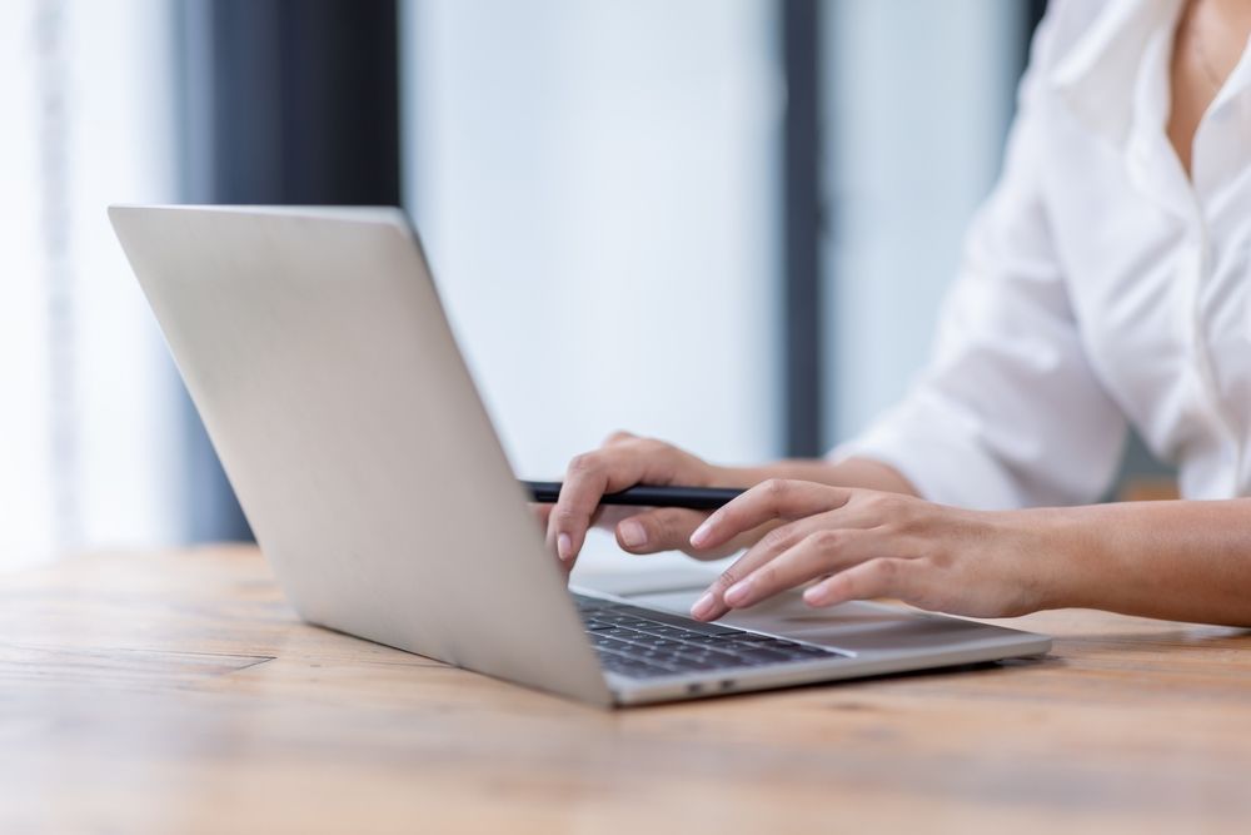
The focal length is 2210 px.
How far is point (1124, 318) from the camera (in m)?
1.113
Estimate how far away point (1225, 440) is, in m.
1.098
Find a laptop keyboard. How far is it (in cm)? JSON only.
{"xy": [678, 642], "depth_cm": 77.4}
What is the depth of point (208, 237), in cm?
77.1
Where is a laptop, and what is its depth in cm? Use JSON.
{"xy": [439, 477], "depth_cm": 71.3}
